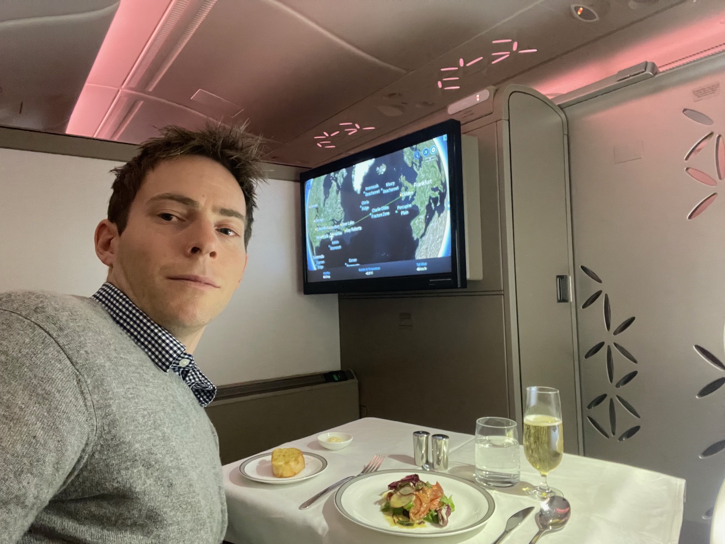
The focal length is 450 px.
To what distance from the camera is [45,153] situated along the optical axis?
213cm

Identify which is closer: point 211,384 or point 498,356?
point 211,384

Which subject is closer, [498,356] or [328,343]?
[498,356]

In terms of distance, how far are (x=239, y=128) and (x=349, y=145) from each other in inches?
81.6

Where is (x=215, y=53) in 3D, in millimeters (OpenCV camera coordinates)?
(-689, -1026, 2125)

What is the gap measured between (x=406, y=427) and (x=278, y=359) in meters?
1.39

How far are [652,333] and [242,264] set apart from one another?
180 cm

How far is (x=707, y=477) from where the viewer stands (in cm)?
178

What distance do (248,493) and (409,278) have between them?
4.28ft

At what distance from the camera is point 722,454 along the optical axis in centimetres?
175

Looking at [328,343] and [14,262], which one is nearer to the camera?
[14,262]

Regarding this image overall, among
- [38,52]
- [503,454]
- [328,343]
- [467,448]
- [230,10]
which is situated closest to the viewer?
[503,454]

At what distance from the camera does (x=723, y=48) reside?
1730 millimetres

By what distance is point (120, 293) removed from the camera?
860 millimetres

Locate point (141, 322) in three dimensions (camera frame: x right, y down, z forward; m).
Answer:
(-0.41, 0.09, 0.84)

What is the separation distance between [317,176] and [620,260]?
1640 mm

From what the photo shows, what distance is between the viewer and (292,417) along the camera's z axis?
8.50 ft

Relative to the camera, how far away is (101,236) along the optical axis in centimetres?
100

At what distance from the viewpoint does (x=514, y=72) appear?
87.4 inches

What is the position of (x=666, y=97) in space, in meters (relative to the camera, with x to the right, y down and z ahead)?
(1.29, -0.74, 1.92)

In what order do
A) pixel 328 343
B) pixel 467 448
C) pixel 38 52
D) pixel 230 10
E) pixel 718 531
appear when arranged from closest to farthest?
pixel 718 531 → pixel 467 448 → pixel 230 10 → pixel 38 52 → pixel 328 343

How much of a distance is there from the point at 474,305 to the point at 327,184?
43.1 inches

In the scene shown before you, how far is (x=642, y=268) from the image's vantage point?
6.53 feet
